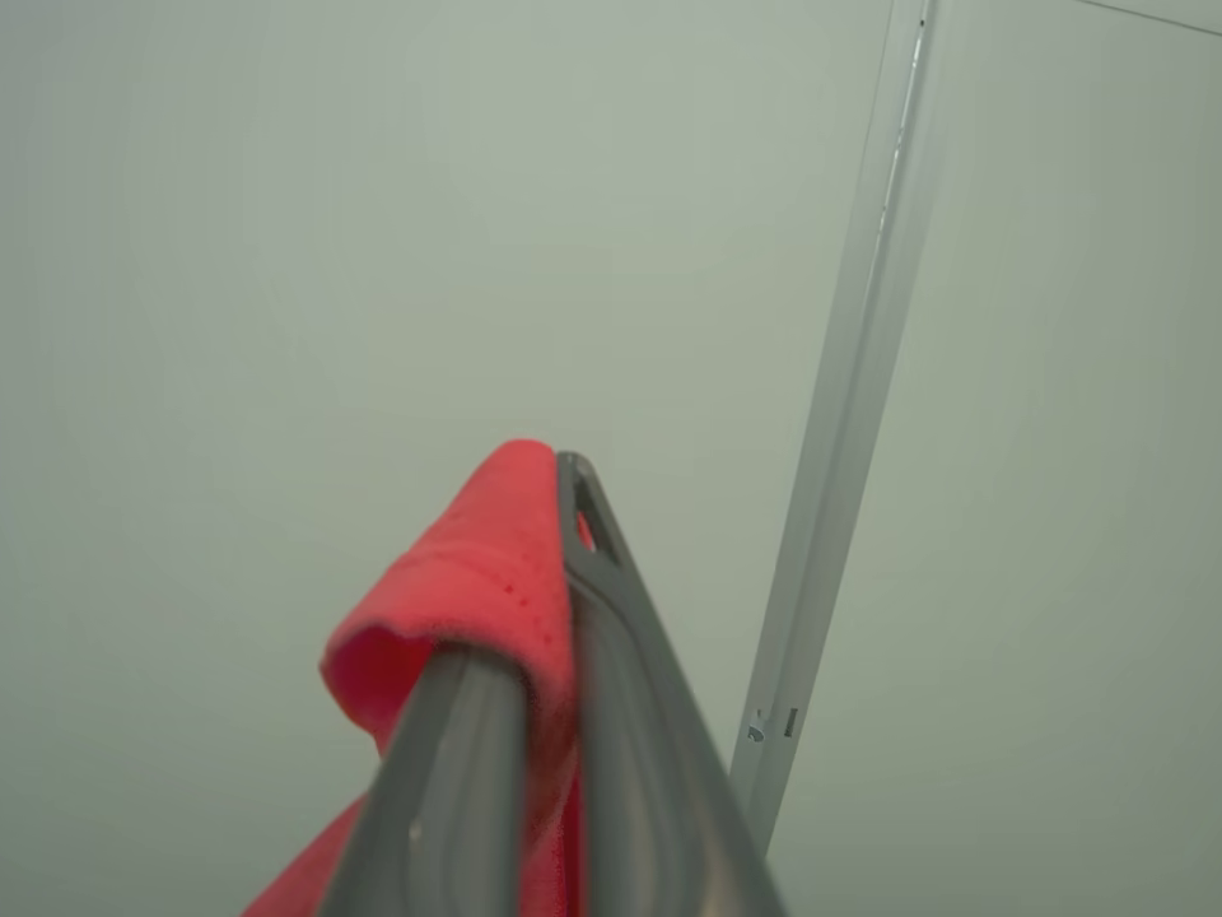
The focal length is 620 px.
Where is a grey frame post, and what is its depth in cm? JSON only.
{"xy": [878, 259], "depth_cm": 56.5}
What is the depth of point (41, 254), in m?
0.558
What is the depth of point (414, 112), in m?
0.538
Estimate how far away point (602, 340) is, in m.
0.579
